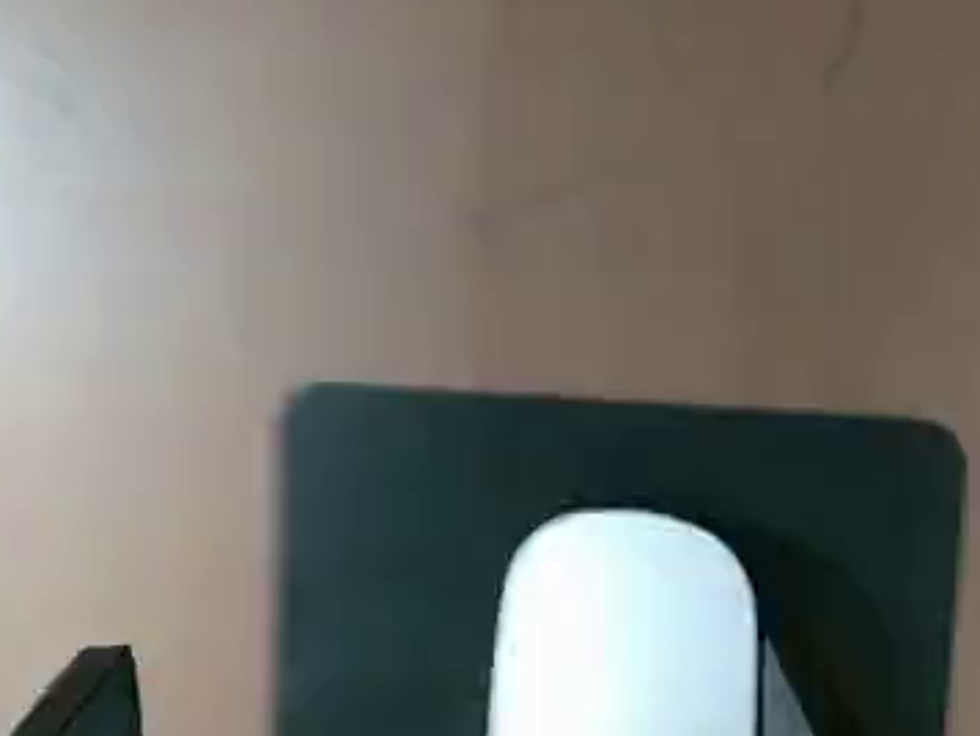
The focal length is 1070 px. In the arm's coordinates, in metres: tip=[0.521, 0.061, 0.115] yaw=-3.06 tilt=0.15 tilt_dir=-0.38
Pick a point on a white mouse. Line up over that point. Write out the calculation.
White mouse: at (621, 726)
Where the gripper would land: (544, 481)
Error right in the picture ≈ 0.019 m
Error up in the picture ≈ -0.049 m
Picture right, in the arm's axes = (cos(yaw), sin(yaw)) = (cos(-3.06), sin(-3.06)) = (-0.997, -0.082)
Picture up, in the arm's axes = (-sin(yaw), cos(yaw)) = (0.082, -0.997)
Move = error right × picture right + error up × picture up = 0.019 × (-0.997, -0.082) + (-0.049) × (0.082, -0.997) = (-0.023, 0.047) m
Target = tip + move = (0.521, 0.061) + (-0.023, 0.047) = (0.498, 0.108) m
Distance to move = √((-0.023)² + 0.047²) = 0.052 m
Lined up before moving (within 0.02 m)? 0.052 ≥ 0.02, so no
